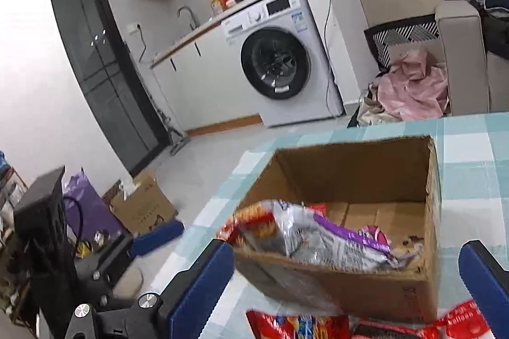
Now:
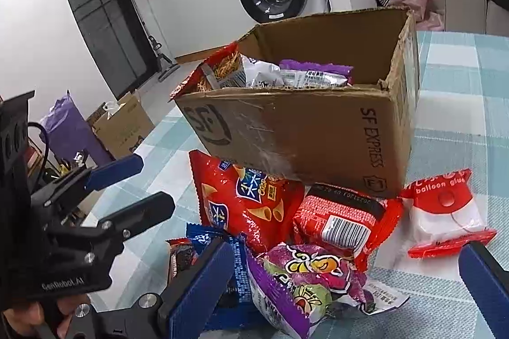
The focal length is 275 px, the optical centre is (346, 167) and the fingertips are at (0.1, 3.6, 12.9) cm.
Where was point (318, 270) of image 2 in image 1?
out of view
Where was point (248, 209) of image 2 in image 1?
out of view
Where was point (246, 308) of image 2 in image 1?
out of view
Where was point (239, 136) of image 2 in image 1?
[286, 284]
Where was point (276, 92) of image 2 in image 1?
[324, 270]
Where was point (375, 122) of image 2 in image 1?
[414, 292]
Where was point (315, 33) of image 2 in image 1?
[339, 164]
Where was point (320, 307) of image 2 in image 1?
out of view
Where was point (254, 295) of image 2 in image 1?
out of view
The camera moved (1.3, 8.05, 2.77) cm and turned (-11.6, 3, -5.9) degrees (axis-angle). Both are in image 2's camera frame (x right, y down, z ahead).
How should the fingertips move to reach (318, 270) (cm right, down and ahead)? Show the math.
Match in image 1: out of view, so can't triangulate
Depth ~ 13.3 cm
Right of the camera ~ -1.4 cm
Down from the camera ~ 5.2 cm
Offset = (right, down, depth) - fingertips = (-1.4, 5.2, 13.3) - (0.1, 3.6, 12.9) = (-1.5, 1.6, 0.4) cm
Between the fingers? maybe
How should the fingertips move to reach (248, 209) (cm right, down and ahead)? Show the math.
Match in image 1: out of view, so can't triangulate
Depth ~ 17.9 cm
Right of the camera ~ -6.7 cm
Down from the camera ~ 2.9 cm
Offset = (right, down, depth) - fingertips = (-6.7, 2.9, 17.9) - (0.1, 3.6, 12.9) = (-6.8, -0.7, 5.0) cm
Between the fingers? no
